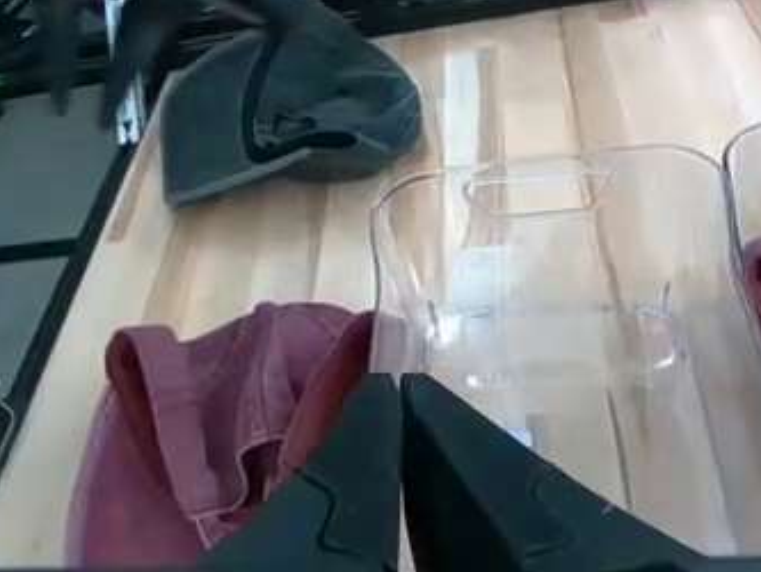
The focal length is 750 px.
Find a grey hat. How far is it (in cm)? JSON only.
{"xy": [293, 104], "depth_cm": 62.3}
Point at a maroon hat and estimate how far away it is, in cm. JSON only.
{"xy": [222, 403], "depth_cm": 41.5}
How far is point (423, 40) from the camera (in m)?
0.678
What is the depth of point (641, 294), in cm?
43.6
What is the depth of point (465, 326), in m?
0.450
